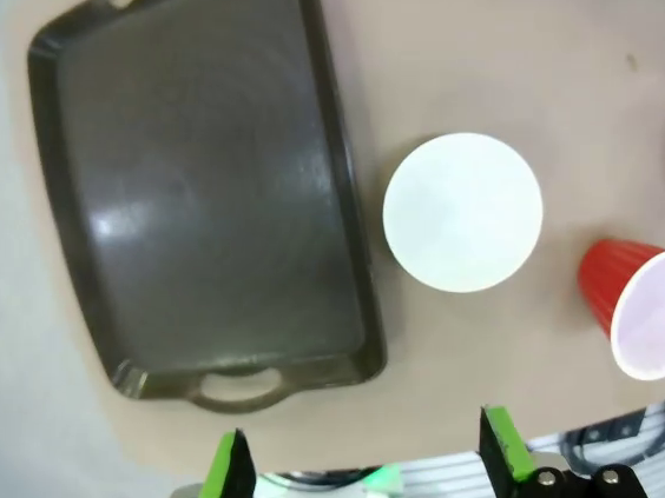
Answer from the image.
range to the cream-white bowl at (x=462, y=211):
28 cm
camera-to-point (x=206, y=269) distance:
37 cm
measured depth of point (x=224, y=263):
37 cm
point (x=584, y=28) range from camera:
28 cm
